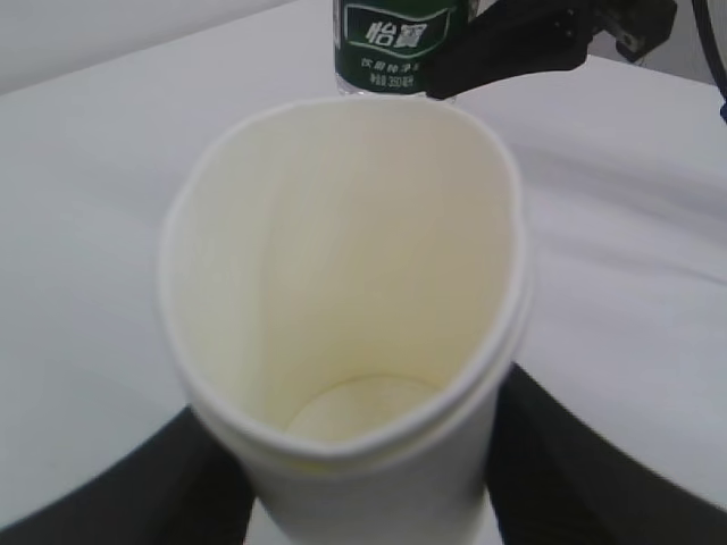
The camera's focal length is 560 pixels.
**Question:** depth from camera for the spot at (690, 511)
**Answer:** about 6.5 centimeters

**Question:** I want to know how far the spot at (550, 152) is from the camera.
**Answer:** about 46.4 centimeters

**Question:** Measure the spot at (550, 152) to the spot at (215, 483), straight line.
**Answer:** about 43.2 centimeters

**Question:** Length of the straight line joining the spot at (624, 492) and the spot at (582, 366)?
**Answer:** about 22.6 centimeters

**Question:** How far from the camera would you say the spot at (624, 492) is?
**Answer:** about 7.0 centimeters

**Question:** For the log: distance between the spot at (690, 511) and the spot at (699, 416)?
**Answer:** about 24.6 centimeters

**Question:** Find out if the spot at (582, 366) is farther than 12 centimeters from the camera
Yes or no?
**Answer:** yes

